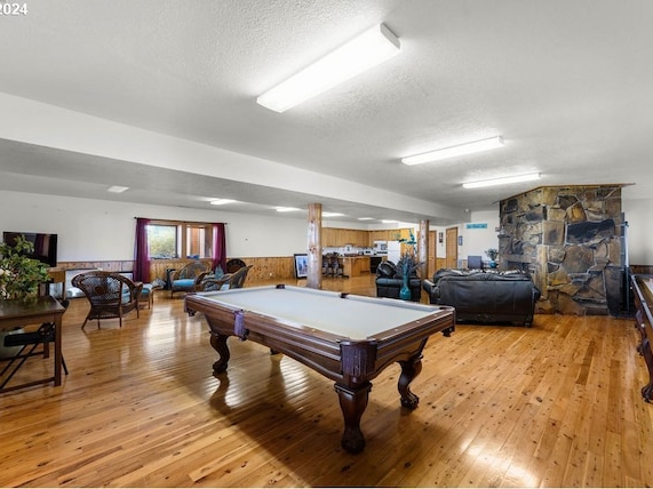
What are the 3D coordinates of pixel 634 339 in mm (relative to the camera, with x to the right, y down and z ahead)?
(4187, 1295, 3865)

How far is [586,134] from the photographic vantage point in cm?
283

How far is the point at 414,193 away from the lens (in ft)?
20.6

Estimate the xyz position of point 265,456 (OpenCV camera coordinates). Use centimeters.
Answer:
(-36, 129, 185)

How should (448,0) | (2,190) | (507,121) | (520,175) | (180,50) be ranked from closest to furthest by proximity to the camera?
(448,0) → (180,50) → (507,121) → (520,175) → (2,190)

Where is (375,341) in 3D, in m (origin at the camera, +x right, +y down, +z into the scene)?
(0.28, 0.53, 1.63)

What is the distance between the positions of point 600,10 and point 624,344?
4248mm

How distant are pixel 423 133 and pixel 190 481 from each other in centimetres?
318

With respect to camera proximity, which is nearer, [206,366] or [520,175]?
[206,366]

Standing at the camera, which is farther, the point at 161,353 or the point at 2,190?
the point at 2,190

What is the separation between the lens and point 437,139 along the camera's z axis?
308 centimetres

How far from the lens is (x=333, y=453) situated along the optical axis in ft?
6.09

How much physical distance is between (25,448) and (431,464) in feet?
8.17

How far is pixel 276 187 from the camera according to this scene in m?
4.09

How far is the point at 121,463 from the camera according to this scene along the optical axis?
5.92 ft

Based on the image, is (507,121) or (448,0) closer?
(448,0)

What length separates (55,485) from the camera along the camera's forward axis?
1.65 metres

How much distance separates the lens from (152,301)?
260 inches

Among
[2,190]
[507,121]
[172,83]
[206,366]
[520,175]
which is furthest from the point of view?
[2,190]

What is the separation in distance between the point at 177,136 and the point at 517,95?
10.1 ft

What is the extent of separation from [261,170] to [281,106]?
1.69 meters

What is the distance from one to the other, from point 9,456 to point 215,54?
2677 millimetres

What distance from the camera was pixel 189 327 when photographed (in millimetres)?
4724
